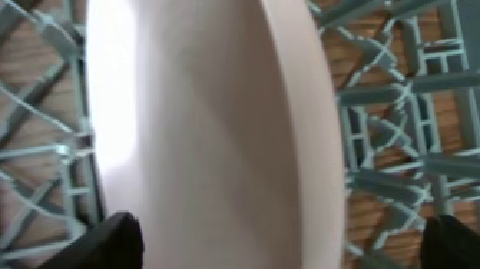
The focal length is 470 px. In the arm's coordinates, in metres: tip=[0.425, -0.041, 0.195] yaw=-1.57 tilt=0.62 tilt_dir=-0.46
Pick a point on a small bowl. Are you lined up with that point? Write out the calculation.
Small bowl: pixel (217, 122)
Where the gripper would land if it went straight down: (212, 184)
Error right in the picture ~ 0.000 m
Error up in the picture ~ 0.024 m
Picture right, in the arm's axes = (cos(yaw), sin(yaw)) = (cos(-1.57), sin(-1.57)) = (0.001, -1.000)
Picture up, in the arm's axes = (-sin(yaw), cos(yaw)) = (1.000, 0.001)
Move = error right * picture right + error up * picture up = 0.000 * (0.001, -1.000) + 0.024 * (1.000, 0.001) = (0.024, 0.000) m
Goal = tip + move = (0.425, -0.041) + (0.024, 0.000) = (0.449, -0.041) m
Length of the move = sqrt(0.024**2 + 0.000**2) = 0.024 m
Lined up (within 0.02 m)? 0.024 >= 0.02, so no
